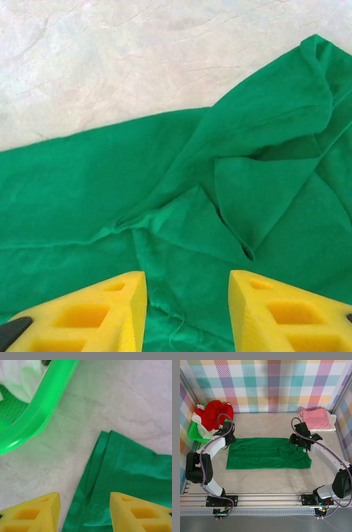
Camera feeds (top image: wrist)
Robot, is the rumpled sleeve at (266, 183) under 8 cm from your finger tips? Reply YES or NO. NO
